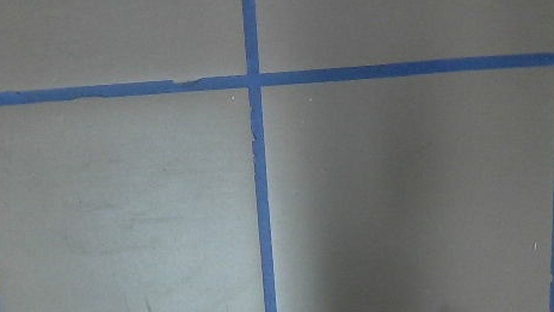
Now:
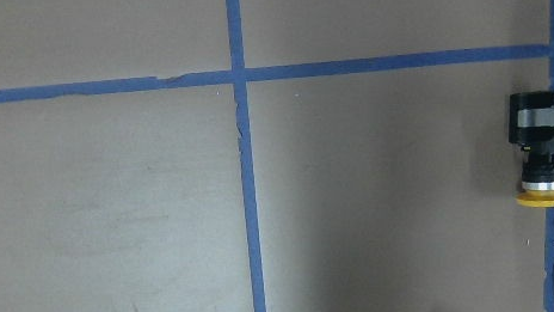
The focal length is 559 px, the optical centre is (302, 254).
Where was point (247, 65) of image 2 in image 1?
[262, 70]
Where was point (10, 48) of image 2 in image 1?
[30, 51]
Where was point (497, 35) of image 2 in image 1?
[507, 43]
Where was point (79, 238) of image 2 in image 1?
[94, 237]
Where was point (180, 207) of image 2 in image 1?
[194, 208]
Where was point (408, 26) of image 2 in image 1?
[420, 34]
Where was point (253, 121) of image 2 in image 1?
[267, 125]
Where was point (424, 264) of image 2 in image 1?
[432, 267]
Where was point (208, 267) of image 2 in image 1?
[220, 267]
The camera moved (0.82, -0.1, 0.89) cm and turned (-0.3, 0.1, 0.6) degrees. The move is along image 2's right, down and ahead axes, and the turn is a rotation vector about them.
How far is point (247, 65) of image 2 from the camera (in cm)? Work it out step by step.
Same point in image 1: (262, 70)
Lens distortion: small
Corrected for the turn = (262, 70) rotated by (0.3, -0.1, -0.6) degrees = (259, 67)
Disparity in x = 259 - 247 = 12 px
Pixels from centre = 259 - 302 = -43 px
Depth = (focal length · move right - pixels from centre · move ahead) / disparity = (559 · 0.82 - (-43) · 0.89) / 12 = (458.38 - (-38.27)) / 12 = 496.65 / 12 = 41.4 cm
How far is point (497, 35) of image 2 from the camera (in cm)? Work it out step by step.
Same point in image 1: (507, 43)
Lens distortion: small
Corrected for the turn = (507, 43) rotated by (0.3, -0.1, -0.6) degrees = (504, 38)
Disparity in x = 504 - 497 = 7 px, too small to triangulate
Estimated depth ≈ 41.4 cm
